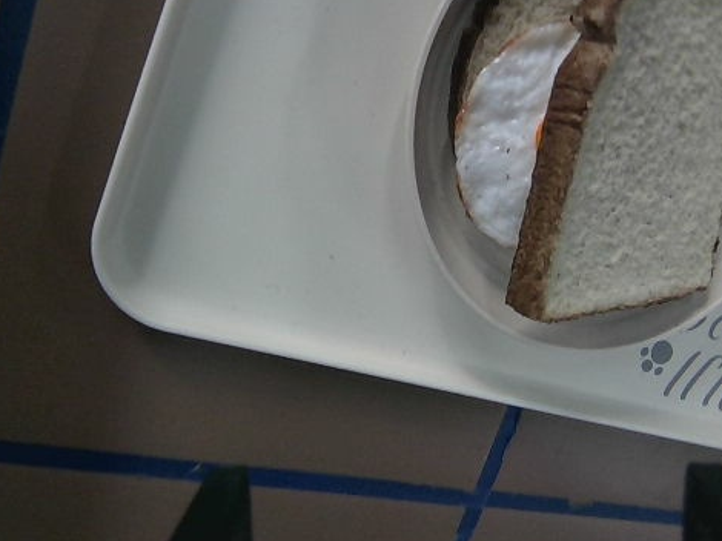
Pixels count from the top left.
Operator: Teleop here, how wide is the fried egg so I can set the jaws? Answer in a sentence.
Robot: Measured across, the fried egg comes to 3.0 centimetres.
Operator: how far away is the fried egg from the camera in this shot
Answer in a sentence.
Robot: Looking through the camera, the fried egg is about 25.9 centimetres away.
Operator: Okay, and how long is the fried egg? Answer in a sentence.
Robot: Based on the photo, the length of the fried egg is estimated at 7.4 centimetres.
